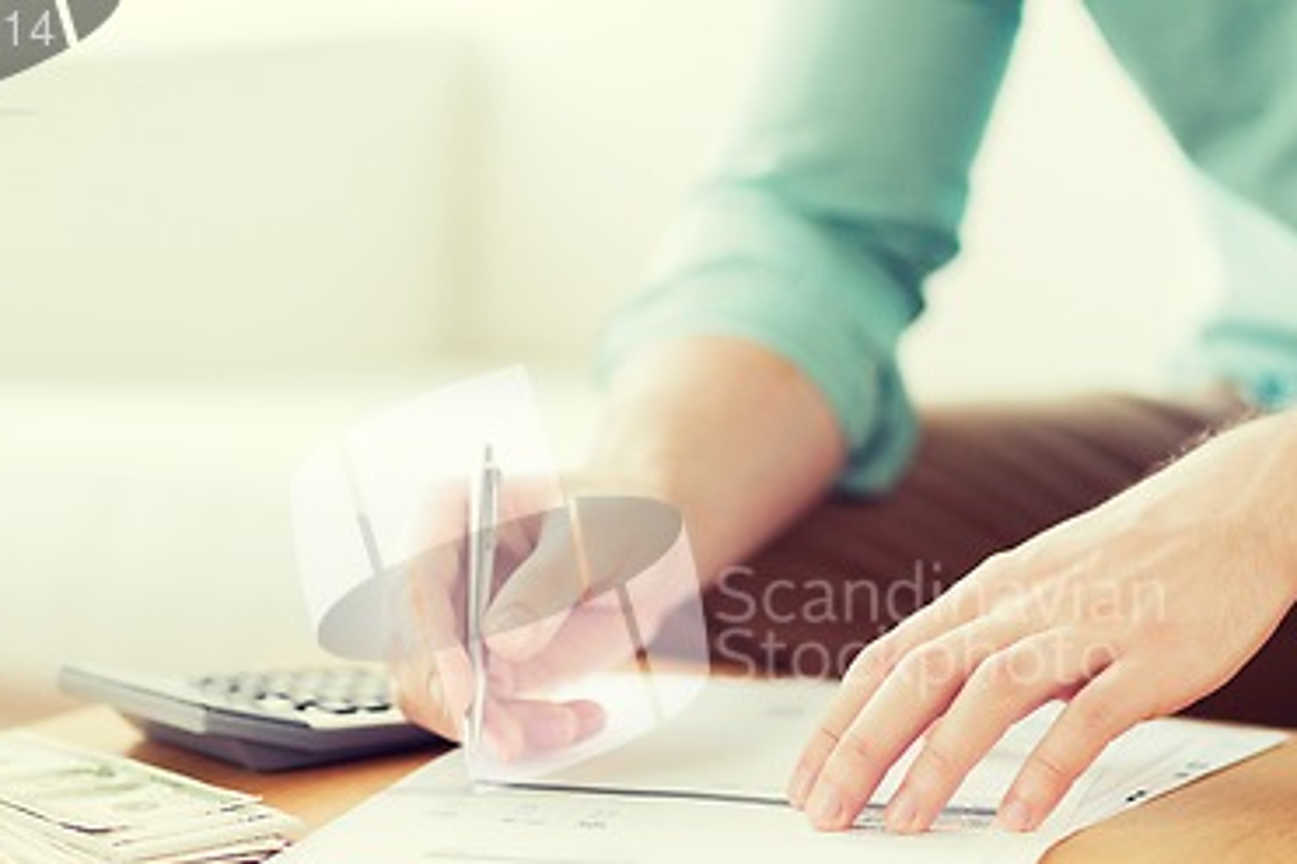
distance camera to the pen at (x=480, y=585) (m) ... 1.445
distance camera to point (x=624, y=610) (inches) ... 62.4
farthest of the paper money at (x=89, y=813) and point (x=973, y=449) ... point (x=973, y=449)
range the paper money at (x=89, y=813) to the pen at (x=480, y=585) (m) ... 0.171
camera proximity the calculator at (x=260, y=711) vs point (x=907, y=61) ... calculator at (x=260, y=711)
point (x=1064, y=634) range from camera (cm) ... 136.9
